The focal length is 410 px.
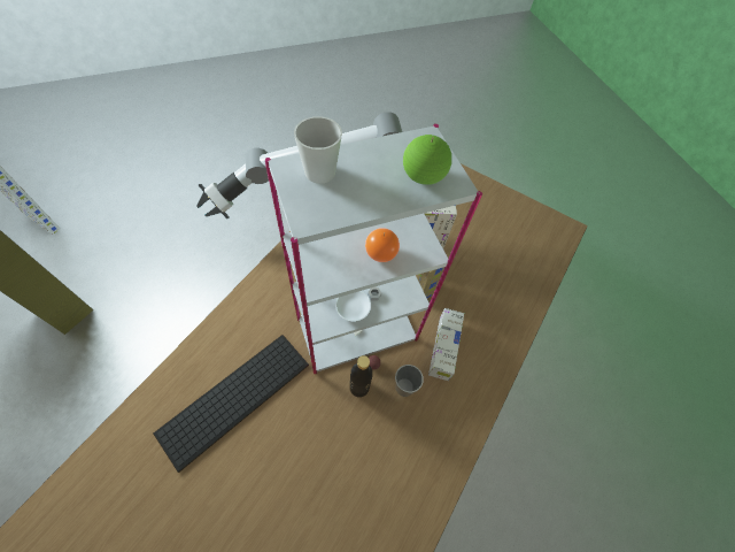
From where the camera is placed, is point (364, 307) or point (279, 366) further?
point (279, 366)

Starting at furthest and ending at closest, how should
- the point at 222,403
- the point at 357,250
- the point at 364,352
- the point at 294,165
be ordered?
the point at 364,352, the point at 222,403, the point at 357,250, the point at 294,165

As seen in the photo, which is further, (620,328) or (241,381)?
(620,328)

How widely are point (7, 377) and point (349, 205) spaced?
197.6cm

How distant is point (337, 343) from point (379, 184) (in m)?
0.672

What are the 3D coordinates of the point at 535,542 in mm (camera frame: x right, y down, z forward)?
(656, 1037, 1591)

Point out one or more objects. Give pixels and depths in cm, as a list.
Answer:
- bowl (353, 306): 107.9 cm
- box (447, 344): 122.4 cm
- bottle (361, 377): 106.4 cm
- cup (408, 380): 123.1 cm

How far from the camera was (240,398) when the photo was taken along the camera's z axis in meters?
1.161

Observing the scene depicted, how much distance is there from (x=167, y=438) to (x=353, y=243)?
0.740 m

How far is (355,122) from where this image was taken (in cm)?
277.1

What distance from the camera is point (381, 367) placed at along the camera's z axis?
1.250 meters

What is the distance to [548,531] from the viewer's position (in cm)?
161.1

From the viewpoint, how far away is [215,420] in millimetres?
1129

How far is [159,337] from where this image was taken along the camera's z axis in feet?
6.290

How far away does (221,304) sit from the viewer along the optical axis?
132.4 cm

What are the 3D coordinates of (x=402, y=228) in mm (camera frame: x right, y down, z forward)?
(81, -111, 947)

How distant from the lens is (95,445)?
42.98 inches

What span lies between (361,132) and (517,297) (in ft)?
2.501
